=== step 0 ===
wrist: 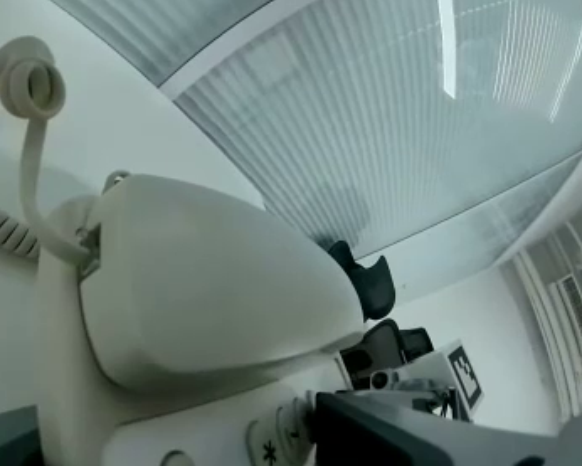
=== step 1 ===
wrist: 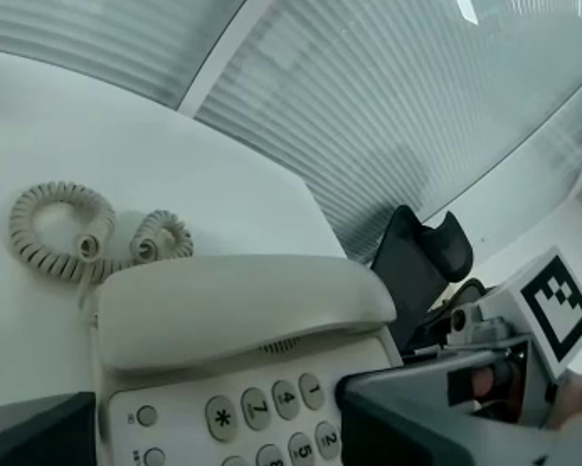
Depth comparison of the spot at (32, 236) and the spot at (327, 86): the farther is the spot at (327, 86).
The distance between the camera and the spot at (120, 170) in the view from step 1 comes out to 19.2 cm.
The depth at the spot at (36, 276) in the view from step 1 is 9.6 cm.
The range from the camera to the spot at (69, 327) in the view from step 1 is 9.8 cm.
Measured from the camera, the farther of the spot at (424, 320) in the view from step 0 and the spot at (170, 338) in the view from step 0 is the spot at (424, 320) in the view from step 0.
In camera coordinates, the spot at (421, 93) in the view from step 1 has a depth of 56.3 cm.
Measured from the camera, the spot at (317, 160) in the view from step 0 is 60.8 cm away.
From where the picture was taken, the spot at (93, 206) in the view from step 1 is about 14.2 cm away.
